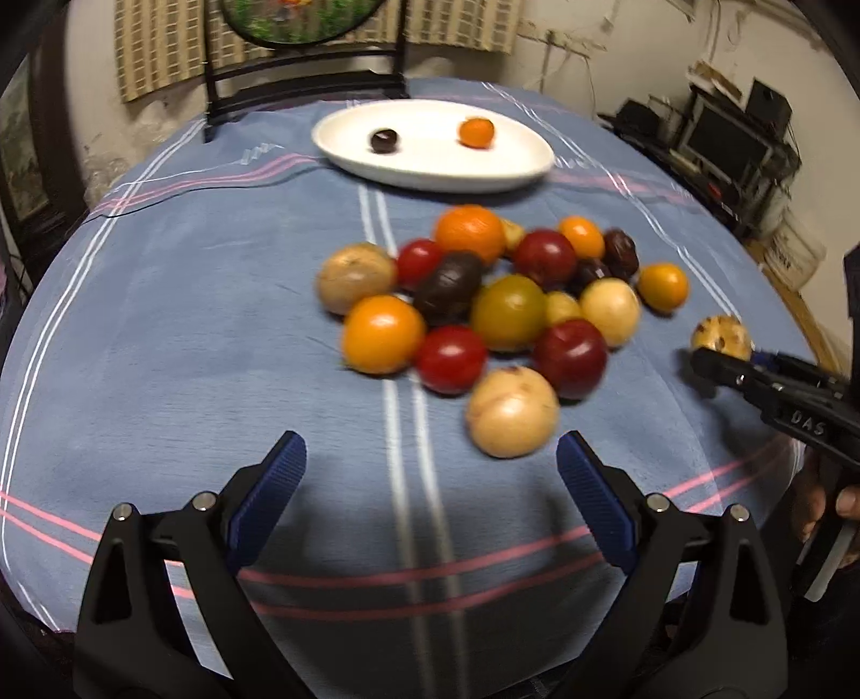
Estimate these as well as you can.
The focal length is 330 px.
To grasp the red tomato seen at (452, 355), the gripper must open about 2.9 centimetres.
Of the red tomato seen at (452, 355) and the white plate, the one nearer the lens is the red tomato.
